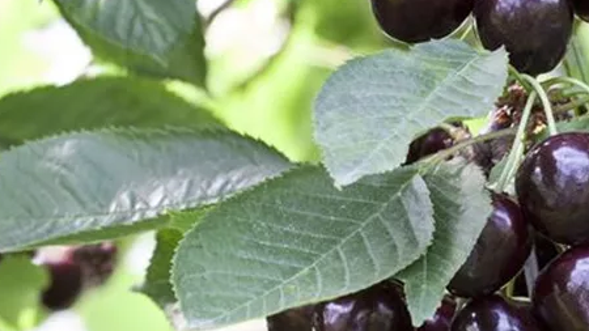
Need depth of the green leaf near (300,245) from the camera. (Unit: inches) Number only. 22.0
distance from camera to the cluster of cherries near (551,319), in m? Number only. 0.580
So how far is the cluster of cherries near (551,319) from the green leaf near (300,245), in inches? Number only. 2.4
